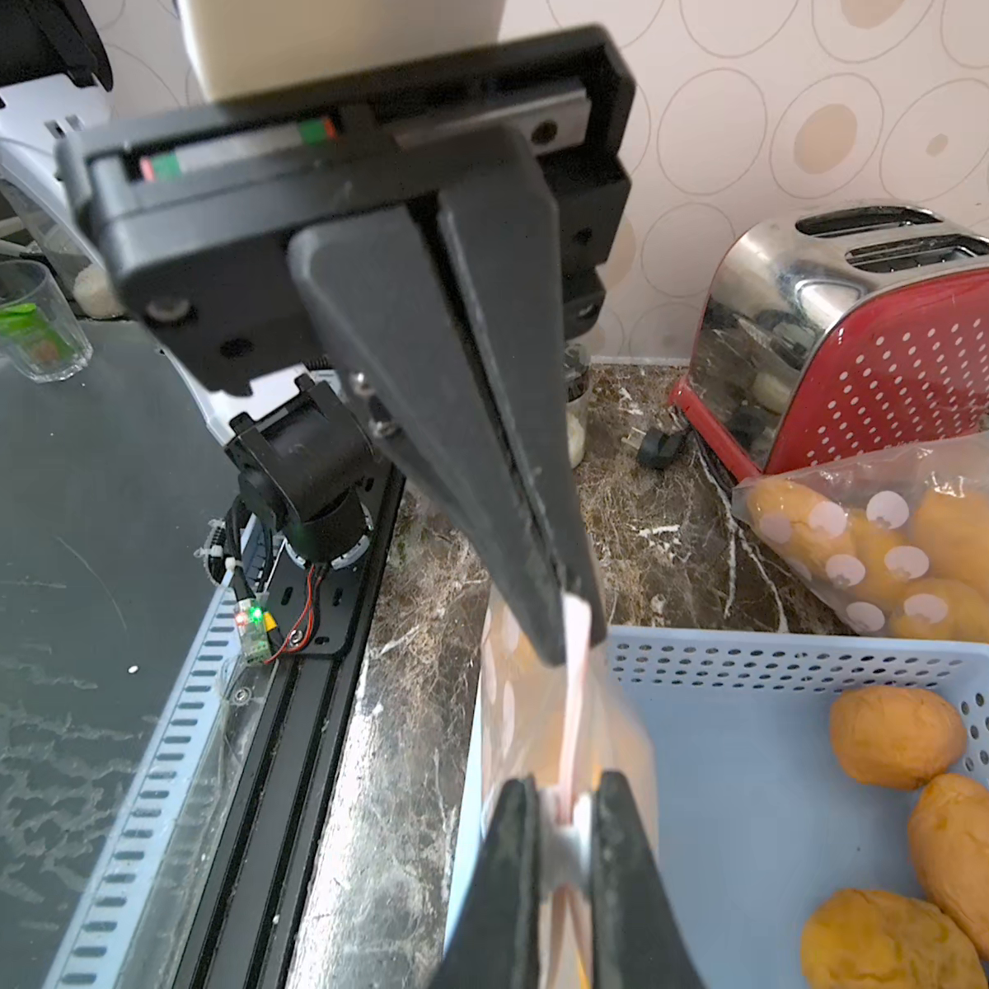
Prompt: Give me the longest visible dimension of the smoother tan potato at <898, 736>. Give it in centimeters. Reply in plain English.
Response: Estimated 8.3 cm.

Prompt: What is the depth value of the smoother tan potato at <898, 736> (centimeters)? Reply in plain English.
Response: The smoother tan potato at <898, 736> sits about 34.7 cm away.

